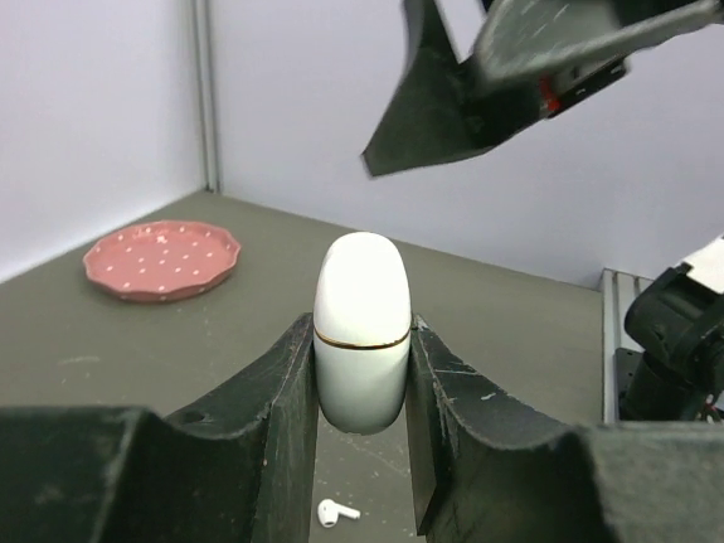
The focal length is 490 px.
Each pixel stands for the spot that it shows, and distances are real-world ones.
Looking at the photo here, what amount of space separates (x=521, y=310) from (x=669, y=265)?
261 mm

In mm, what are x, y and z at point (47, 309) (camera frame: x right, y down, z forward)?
(-369, 44, 569)

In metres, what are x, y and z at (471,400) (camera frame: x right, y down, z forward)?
(0.019, 0.022, 0.085)

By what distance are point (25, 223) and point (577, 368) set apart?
2.362 ft

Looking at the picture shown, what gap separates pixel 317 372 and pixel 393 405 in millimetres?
19

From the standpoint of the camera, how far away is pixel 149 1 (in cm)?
73.5

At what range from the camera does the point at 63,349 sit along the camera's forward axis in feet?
1.679

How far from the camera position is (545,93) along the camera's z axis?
0.227 metres

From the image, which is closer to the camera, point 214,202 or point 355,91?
point 355,91

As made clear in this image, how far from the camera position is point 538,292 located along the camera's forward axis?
26.93 inches

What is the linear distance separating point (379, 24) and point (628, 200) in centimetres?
44.4

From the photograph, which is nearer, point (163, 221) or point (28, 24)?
point (28, 24)

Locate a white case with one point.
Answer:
(360, 300)

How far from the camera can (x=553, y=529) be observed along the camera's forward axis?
39 mm

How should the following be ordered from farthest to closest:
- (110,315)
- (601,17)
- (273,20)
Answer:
(273,20)
(110,315)
(601,17)

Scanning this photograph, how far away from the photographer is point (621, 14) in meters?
0.159

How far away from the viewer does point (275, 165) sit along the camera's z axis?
0.903 meters

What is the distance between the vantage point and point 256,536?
6.8 cm
